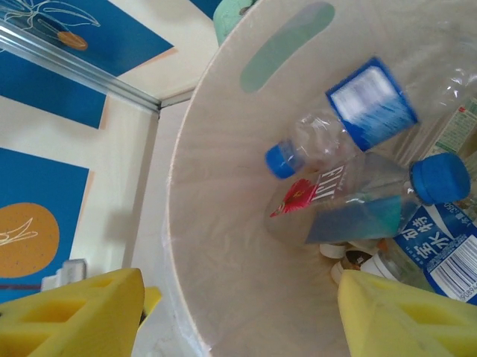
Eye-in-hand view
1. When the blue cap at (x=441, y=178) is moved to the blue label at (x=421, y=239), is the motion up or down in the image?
down
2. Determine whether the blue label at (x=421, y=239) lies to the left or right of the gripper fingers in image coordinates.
right
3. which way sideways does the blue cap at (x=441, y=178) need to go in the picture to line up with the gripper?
left
